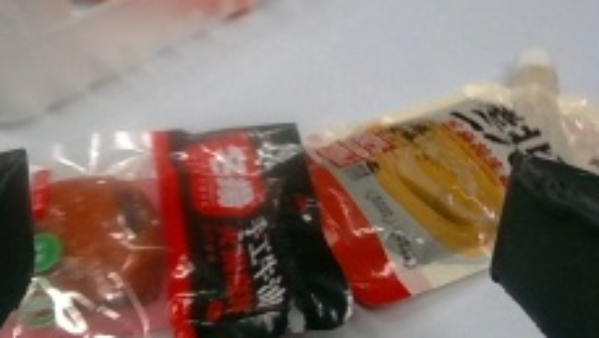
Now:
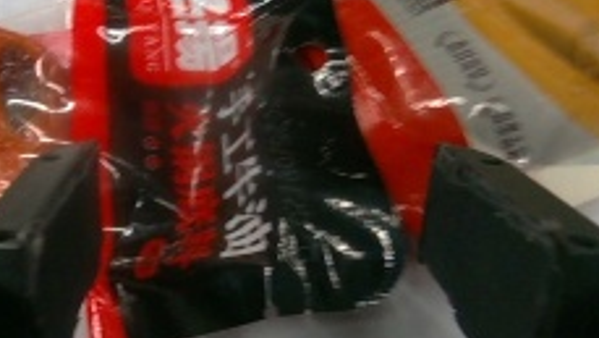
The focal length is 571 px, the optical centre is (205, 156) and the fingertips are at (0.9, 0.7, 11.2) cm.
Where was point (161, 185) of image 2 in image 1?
[217, 271]
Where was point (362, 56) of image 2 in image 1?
[325, 202]
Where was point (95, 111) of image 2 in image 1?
[174, 229]
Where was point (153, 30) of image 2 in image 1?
[203, 182]
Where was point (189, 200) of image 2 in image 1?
[234, 280]
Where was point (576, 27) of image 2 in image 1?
[436, 191]
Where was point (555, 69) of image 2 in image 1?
[427, 213]
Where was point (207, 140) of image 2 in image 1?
[242, 246]
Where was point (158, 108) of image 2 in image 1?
[211, 228]
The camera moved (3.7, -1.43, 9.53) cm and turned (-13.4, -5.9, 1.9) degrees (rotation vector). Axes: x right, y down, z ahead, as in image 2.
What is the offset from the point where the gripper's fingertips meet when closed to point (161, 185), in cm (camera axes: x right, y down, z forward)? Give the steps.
In image 1: (217, 271)
Lens distortion: small
Corrected for the turn = (217, 271) rotated by (13.4, 5.9, -1.9) degrees = (277, 135)
Parallax in x = 277 - 161 = 116 px
Pixels from centre = 277 - 205 = 72 px
Depth = (focal length * move right - pixels from centre * move ahead) / parallax = (571 * 3.7 - 72 * 9.53) / 116 = (2112.7 - 686.16) / 116 = 1426.54 / 116 = 12.3 cm
Right of the camera = (x - centre x) * depth / focal length = (161 - 205) * 12.3 / 571 = -0.9 cm
Down from the camera = (y - centre y) * depth / focal length = (185 - 156) * 12.3 / 571 = 0.6 cm
From the fingertips = (right, down, depth) - fingertips = (-0.9, 0.6, 12.3) - (0.9, 0.7, 11.2) = (-1.8, -0.1, 1.1) cm
Is that point where the fingertips would close? maybe
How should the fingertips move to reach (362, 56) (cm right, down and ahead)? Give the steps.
In image 1: (325, 202)
Lens distortion: small
Corrected for the turn = (325, 202) rotated by (13.4, 5.9, -1.9) degrees = (389, 62)
Parallax in x = 389 - 362 = 27 px
Pixels from centre = 389 - 205 = 184 px
Depth = (focal length * move right - pixels from centre * move ahead) / parallax = (571 * 3.7 - 184 * 9.53) / 27 = (2112.7 - 1753.52) / 27 = 359.18 / 27 = 13.3 cm
Right of the camera = (x - centre x) * depth / focal length = (362 - 205) * 13.3 / 571 = 3.7 cm
Down from the camera = (y - centre y) * depth / focal length = (56 - 156) * 13.3 / 571 = -2.3 cm
From the fingertips = (right, down, depth) - fingertips = (3.7, -2.3, 13.3) - (0.9, 0.7, 11.2) = (2.8, -3.0, 2.1) cm
Is that point where the fingertips would close? no
